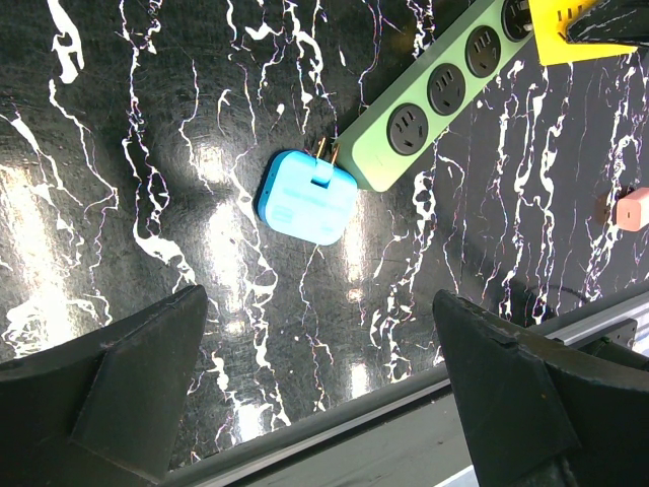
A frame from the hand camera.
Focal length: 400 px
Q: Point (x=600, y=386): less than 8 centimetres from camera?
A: yes
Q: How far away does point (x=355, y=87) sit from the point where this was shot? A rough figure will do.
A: 29 centimetres
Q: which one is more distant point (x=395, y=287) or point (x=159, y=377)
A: point (x=395, y=287)
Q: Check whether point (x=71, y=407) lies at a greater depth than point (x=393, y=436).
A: no
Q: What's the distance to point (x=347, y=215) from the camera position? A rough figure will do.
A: 29 centimetres
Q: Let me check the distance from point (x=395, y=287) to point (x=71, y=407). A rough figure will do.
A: 31 centimetres
